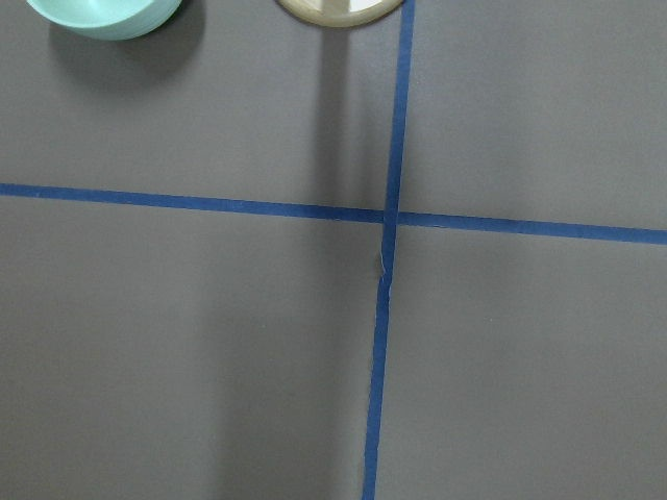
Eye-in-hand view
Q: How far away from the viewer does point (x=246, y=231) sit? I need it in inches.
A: 14.8 inches
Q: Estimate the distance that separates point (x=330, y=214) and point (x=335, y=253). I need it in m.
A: 0.031 metres
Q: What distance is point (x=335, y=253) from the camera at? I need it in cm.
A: 36.7 centimetres
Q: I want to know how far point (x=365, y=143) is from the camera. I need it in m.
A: 0.372 metres
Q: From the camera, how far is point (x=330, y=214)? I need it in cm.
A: 37.0 centimetres
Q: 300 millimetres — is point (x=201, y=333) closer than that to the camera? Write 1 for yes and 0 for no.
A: 0
